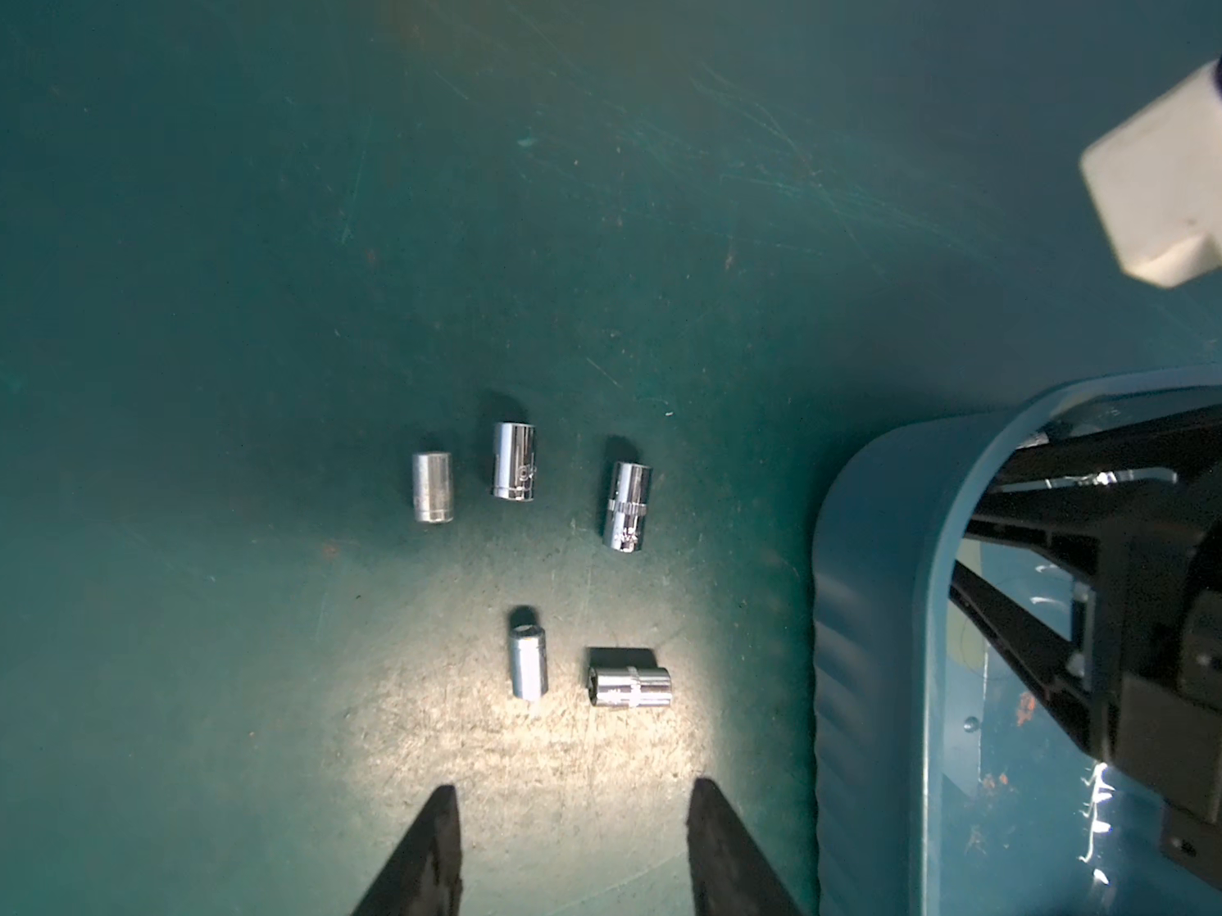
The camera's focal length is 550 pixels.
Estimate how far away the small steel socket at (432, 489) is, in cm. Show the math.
True size ≈ 1.9 cm
Opposite edges: (431, 452), (433, 523)
Size in pixels = √((433 − 431)² + (523 − 452)²) = 71 px
Distance = focal length × true size ÷ size in pixels = 550 × 1.9 ÷ 71 = 14.7 cm
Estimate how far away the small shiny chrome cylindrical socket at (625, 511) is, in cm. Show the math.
True size ≈ 2.5 cm
Opposite edges: (618, 550), (635, 463)
Size in pixels = √((635 − 618)² + (550 − 463)²) = 89 px
Distance = focal length × true size ÷ size in pixels = 550 × 2.5 ÷ 89 = 15.4 cm
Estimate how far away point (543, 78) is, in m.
0.16
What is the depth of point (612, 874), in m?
0.19
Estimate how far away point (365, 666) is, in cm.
16.4
